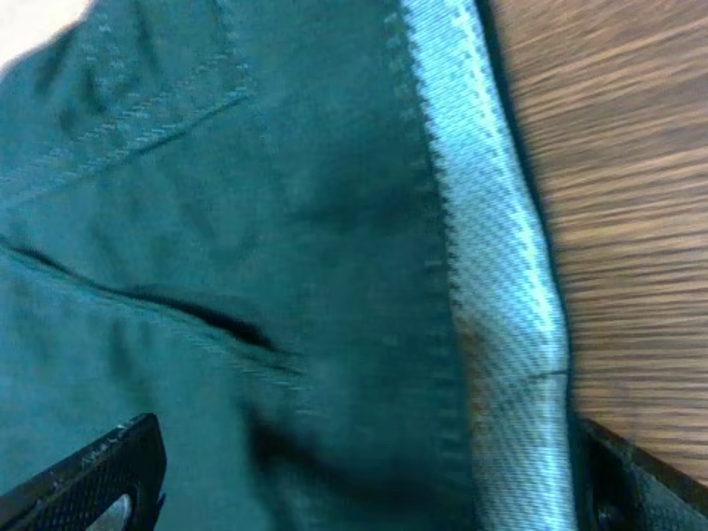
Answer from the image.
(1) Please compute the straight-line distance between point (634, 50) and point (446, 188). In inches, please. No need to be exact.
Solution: 2 in.
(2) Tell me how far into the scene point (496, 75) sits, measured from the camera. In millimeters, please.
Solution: 110 mm.
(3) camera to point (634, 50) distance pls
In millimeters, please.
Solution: 95 mm.
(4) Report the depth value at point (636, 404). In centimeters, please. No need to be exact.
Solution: 9 cm.
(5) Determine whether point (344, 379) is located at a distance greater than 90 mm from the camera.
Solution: Yes.
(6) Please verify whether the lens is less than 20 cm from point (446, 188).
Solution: Yes.
